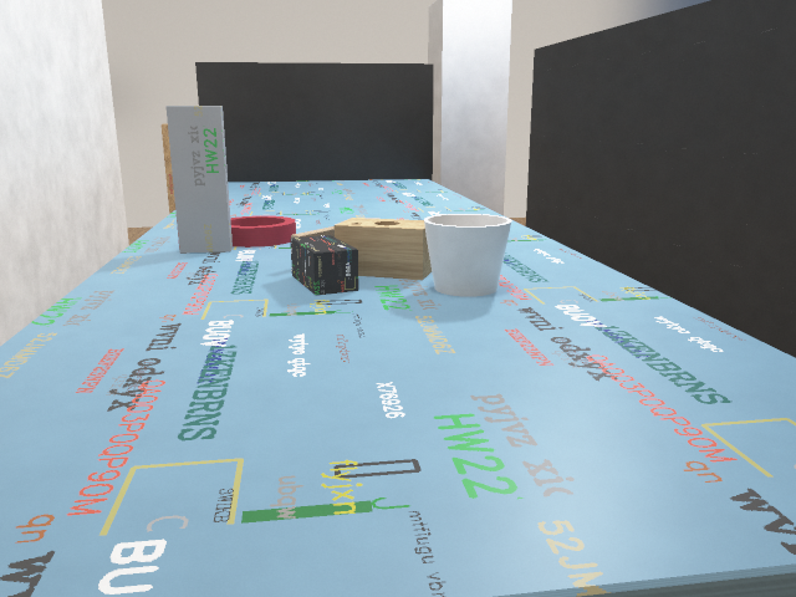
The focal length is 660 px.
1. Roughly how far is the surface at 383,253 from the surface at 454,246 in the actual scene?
4.1 in.
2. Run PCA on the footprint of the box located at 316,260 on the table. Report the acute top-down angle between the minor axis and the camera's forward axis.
66°.
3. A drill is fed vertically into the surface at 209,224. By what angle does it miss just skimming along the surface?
0°.
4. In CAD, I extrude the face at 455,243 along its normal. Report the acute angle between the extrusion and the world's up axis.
81°.
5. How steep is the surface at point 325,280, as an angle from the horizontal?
90°.
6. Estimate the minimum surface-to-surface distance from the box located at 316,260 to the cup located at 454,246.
2.5 in.
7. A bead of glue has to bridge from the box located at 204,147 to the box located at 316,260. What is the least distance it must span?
6.2 in.
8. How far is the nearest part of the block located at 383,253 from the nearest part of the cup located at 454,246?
0.5 in.
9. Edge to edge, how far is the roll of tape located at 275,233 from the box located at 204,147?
0.4 in.
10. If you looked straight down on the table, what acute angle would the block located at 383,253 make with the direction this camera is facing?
73°.
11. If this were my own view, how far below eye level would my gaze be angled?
15°.
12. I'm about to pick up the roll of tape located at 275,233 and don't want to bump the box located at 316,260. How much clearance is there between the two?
6.7 in.
